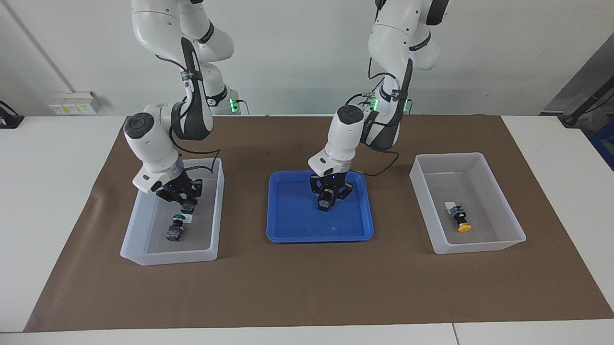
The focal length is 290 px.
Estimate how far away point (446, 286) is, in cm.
84.5
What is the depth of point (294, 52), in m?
1.696
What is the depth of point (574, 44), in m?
1.737
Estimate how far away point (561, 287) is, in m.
0.864
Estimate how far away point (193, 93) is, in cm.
74.5
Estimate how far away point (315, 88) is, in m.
1.925
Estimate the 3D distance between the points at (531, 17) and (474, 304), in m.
1.617
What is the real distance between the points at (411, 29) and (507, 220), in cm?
63.7
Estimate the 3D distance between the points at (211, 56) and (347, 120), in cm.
66.8
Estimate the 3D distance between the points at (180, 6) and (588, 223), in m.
1.506
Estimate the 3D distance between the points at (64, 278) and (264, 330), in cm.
59.1
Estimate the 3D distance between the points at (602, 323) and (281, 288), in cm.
89.0
